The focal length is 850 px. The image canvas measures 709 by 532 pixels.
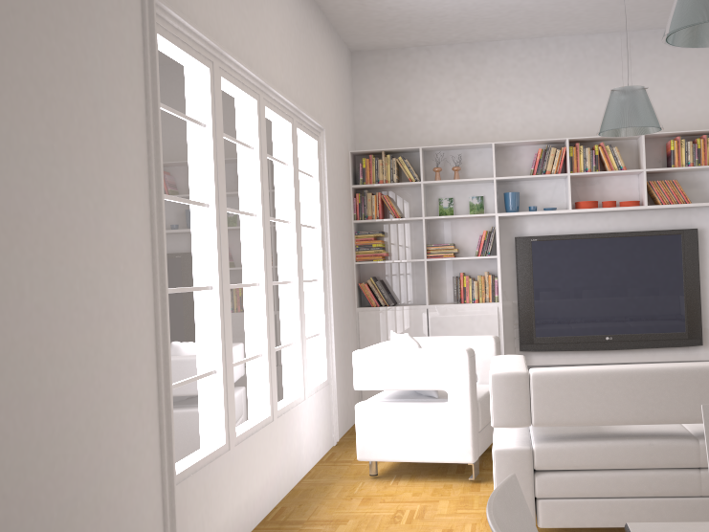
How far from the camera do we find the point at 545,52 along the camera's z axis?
796cm

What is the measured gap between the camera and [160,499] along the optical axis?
3.40 metres

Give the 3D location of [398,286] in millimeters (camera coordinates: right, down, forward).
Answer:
(424, 197, 8120)

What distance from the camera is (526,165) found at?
7.90m

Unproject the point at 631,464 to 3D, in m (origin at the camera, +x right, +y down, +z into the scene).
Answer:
(1.27, 0.91, 3.80)

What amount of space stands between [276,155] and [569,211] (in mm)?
3185

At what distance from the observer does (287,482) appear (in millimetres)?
5274

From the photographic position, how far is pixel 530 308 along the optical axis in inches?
308

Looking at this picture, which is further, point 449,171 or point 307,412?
point 449,171

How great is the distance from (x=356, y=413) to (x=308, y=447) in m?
0.57

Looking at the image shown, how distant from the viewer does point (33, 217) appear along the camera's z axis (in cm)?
260

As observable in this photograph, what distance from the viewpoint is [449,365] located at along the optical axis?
17.3 ft

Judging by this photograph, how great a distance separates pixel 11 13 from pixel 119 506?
5.49 feet

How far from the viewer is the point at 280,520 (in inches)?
184

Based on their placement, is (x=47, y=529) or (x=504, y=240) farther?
(x=504, y=240)

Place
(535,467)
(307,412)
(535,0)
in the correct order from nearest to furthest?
(535,467)
(307,412)
(535,0)

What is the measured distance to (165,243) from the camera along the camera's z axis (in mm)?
3464

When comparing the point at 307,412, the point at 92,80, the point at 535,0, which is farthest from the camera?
the point at 535,0

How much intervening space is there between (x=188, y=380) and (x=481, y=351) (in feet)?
9.19

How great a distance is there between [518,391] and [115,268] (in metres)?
1.88

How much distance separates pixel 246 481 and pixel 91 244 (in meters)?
1.98

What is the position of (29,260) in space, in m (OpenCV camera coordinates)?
(-0.96, -0.02, 2.56)

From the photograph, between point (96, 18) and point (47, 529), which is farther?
point (96, 18)
